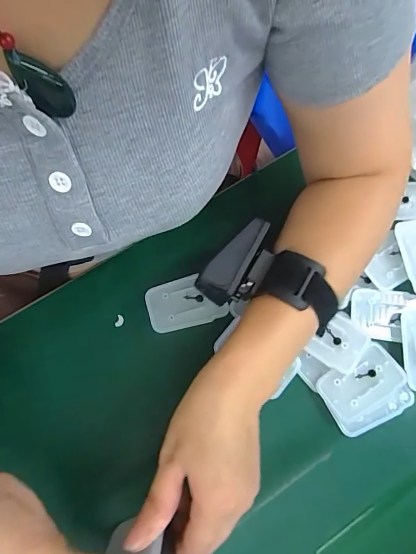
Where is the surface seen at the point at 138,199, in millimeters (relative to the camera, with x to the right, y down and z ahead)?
(-41, -46, 236)

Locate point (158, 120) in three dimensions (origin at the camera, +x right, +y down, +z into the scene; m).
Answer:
(-0.025, -0.080, 0.206)

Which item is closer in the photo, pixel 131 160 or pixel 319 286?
pixel 131 160

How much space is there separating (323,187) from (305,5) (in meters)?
0.118

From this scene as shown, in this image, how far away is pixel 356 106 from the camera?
0.255 m

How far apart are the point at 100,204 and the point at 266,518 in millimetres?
300

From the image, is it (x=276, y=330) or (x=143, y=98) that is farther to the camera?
(x=276, y=330)

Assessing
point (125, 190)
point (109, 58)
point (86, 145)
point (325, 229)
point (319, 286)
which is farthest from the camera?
point (325, 229)

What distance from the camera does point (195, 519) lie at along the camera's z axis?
217 mm

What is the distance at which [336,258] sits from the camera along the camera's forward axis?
280mm

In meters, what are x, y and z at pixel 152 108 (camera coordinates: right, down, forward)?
(-0.028, -0.083, 0.201)

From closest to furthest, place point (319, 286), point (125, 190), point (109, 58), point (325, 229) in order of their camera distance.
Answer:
point (109, 58), point (125, 190), point (319, 286), point (325, 229)

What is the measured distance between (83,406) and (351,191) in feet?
0.956

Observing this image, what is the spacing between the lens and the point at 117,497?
1.068 ft

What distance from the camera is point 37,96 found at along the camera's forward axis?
0.583 ft

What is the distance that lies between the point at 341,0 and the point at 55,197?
175mm

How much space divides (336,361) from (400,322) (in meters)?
0.068

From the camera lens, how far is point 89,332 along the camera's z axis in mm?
370

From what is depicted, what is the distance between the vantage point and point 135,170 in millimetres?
223

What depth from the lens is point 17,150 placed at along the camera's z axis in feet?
0.659

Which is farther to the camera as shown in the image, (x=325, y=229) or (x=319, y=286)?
(x=325, y=229)

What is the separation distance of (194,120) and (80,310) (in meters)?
0.224

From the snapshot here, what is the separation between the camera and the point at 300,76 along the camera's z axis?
22.6 cm
